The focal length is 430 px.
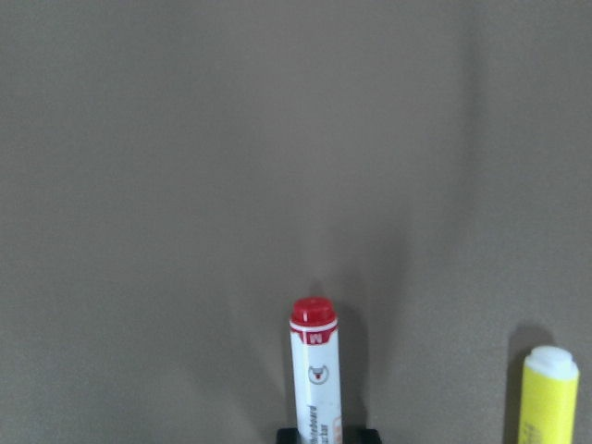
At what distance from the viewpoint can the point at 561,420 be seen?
0.452 ft

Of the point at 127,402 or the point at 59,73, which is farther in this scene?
the point at 127,402

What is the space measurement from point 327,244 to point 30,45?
12.1cm

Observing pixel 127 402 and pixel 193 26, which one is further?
pixel 127 402

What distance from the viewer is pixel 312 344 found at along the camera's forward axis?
139mm

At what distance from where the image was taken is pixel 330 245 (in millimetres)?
147

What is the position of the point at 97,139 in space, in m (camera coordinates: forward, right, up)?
(0.147, -0.068, 0.029)

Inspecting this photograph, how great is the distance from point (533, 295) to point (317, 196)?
0.080 metres

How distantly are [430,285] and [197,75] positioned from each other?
0.345 feet

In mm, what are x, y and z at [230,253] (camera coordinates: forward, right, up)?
(151, -23, -11)

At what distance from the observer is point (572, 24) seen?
0.425ft

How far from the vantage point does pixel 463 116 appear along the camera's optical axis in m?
0.136

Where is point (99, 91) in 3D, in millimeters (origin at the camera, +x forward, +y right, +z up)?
(144, -66, 45)

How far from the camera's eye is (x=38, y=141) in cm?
14.9

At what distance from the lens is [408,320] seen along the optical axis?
0.491 ft

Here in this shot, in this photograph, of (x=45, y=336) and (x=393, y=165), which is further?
(x=45, y=336)

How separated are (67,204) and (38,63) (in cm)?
4.9

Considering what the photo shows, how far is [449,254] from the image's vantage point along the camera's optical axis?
0.474 feet

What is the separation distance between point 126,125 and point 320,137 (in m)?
0.066

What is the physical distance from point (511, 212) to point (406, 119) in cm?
4.6

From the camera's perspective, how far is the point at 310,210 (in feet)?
0.478
